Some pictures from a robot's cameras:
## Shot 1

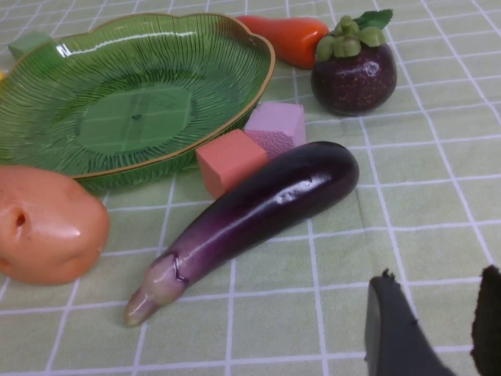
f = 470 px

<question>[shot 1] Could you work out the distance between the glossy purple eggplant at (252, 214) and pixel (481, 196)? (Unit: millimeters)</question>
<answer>~146 millimetres</answer>
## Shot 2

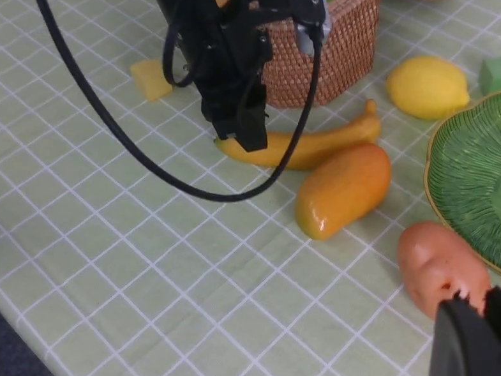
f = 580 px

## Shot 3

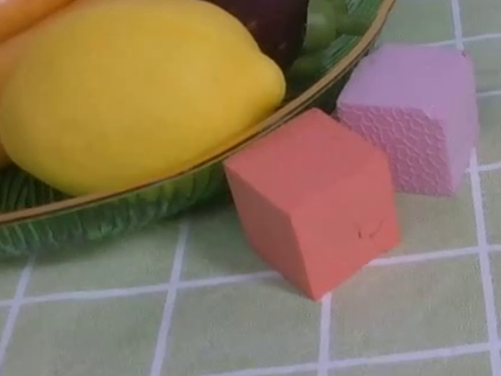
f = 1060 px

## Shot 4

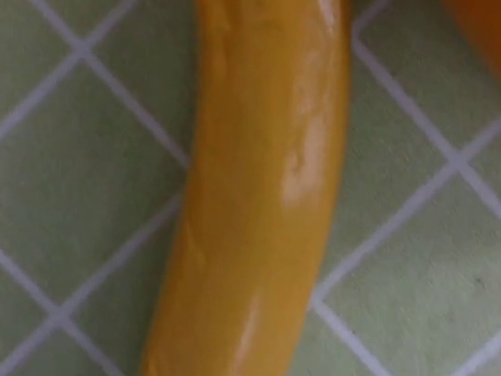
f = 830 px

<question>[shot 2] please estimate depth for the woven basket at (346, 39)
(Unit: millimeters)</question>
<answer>~624 millimetres</answer>
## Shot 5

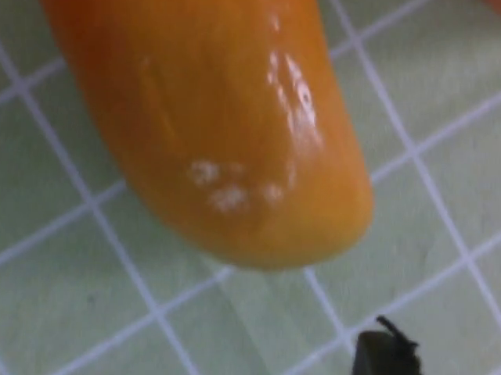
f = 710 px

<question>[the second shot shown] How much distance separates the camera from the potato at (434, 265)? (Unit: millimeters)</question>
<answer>~470 millimetres</answer>
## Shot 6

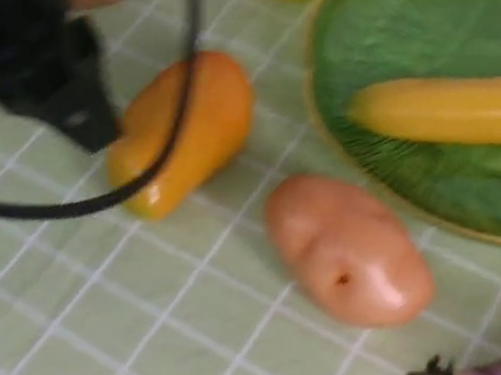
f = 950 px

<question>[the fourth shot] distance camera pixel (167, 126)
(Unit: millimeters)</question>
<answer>~200 millimetres</answer>
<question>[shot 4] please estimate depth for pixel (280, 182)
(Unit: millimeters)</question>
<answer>~172 millimetres</answer>
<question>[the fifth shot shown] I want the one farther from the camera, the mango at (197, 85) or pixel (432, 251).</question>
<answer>pixel (432, 251)</answer>
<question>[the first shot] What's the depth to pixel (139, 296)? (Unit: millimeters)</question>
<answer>~256 millimetres</answer>
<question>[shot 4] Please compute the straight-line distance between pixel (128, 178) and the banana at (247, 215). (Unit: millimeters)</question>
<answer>~40 millimetres</answer>
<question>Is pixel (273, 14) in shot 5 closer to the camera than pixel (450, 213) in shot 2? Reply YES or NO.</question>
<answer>YES</answer>
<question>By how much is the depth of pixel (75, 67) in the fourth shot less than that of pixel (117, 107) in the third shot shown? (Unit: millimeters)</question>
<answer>117 millimetres</answer>
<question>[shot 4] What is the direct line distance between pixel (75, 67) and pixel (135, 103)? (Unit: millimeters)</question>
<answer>~16 millimetres</answer>
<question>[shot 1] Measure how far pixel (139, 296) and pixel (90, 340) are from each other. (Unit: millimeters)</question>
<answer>~36 millimetres</answer>
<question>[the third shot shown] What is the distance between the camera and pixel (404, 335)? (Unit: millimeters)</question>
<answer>~295 millimetres</answer>
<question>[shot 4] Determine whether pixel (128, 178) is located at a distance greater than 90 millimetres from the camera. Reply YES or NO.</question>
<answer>YES</answer>
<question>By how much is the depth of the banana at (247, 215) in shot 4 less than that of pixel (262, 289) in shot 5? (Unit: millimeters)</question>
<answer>57 millimetres</answer>
